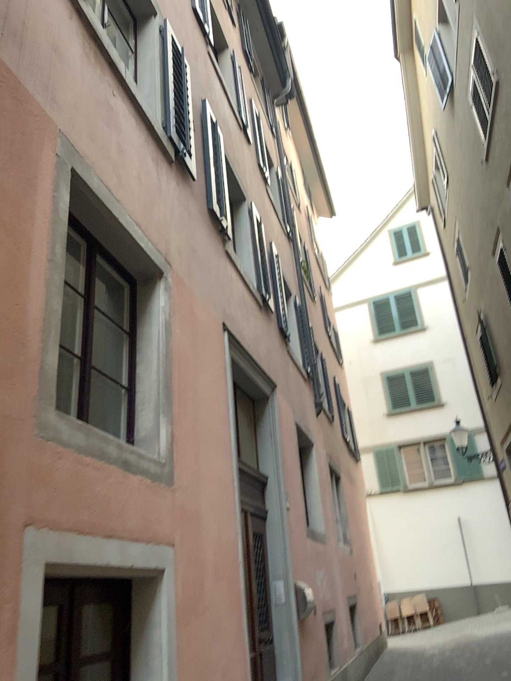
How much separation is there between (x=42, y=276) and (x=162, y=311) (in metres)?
1.37

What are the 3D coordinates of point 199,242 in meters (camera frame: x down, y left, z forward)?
(-0.79, 0.47, 4.70)

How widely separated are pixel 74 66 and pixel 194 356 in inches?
75.5

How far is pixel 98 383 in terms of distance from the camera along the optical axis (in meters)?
3.58

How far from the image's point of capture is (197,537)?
3.46 metres

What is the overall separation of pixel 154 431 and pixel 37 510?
126cm

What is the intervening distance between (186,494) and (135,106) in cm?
257

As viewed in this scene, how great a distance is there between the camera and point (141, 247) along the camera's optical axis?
347 cm

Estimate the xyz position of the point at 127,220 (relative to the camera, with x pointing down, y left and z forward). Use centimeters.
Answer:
(-67, 73, 325)

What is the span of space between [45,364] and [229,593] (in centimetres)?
231

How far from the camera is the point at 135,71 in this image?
449 cm

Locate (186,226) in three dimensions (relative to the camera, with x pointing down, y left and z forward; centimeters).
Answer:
(-88, 55, 445)

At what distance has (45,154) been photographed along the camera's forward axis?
254cm

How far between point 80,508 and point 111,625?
773 mm

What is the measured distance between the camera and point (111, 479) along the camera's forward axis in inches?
102

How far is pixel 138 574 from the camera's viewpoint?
8.89ft

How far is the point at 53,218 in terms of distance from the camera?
251 centimetres

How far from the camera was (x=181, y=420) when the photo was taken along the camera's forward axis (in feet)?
11.7
